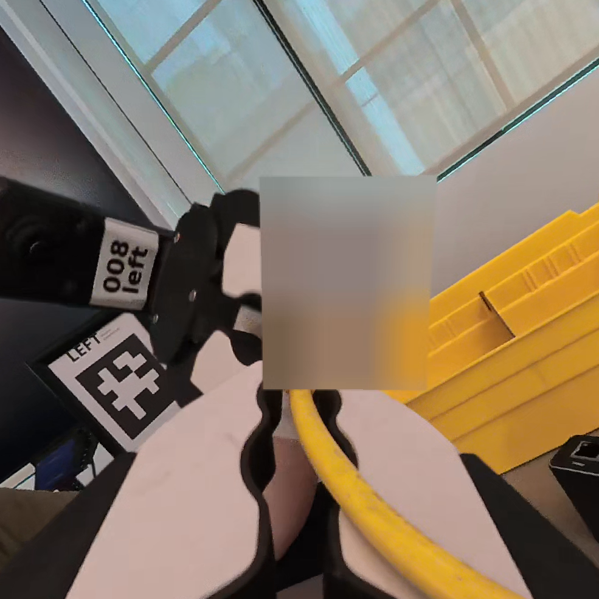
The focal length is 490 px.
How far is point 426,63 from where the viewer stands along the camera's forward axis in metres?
2.766

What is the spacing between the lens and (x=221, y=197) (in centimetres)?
22.4

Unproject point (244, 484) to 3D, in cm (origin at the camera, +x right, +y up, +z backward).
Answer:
(-1.0, -3.4, -8.3)

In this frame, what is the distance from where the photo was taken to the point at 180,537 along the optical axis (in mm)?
71

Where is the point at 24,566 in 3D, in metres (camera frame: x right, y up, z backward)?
(-0.041, -0.040, -0.067)

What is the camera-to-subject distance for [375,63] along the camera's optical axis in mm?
2803

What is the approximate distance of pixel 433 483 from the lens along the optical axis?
8.3cm

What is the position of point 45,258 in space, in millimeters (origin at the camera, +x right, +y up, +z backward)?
(-104, 13, -209)

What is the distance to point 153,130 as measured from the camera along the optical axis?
9.660 feet

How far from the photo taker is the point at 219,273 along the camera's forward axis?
0.687ft

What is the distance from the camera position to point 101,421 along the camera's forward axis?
849 millimetres

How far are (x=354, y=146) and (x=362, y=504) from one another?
2935 millimetres

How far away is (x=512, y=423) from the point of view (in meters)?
0.353
